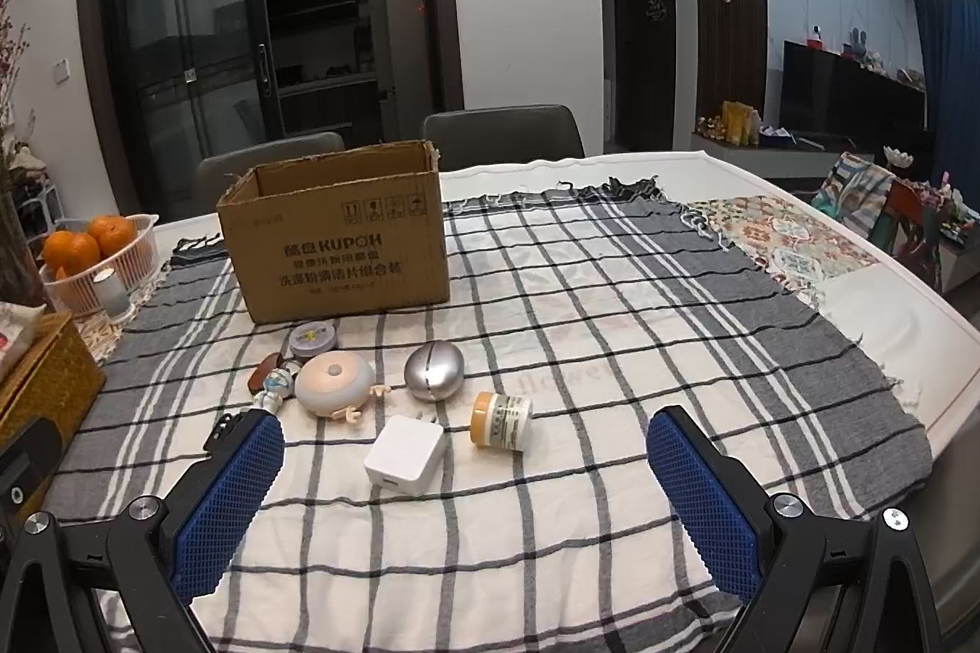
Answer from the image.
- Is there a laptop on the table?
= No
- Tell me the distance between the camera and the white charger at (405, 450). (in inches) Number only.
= 11.8
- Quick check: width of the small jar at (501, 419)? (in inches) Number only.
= 1.6
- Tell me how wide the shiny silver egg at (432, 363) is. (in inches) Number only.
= 2.0
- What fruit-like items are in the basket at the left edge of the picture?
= Oranges
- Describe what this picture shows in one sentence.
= Two blue-padded gripper jaws reach over a table covered with a checked cloth, on which sit a cardboard box and several small items, including a silver egg-shaped object, a white block and a small jar.
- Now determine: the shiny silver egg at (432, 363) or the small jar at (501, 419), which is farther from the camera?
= shiny silver egg
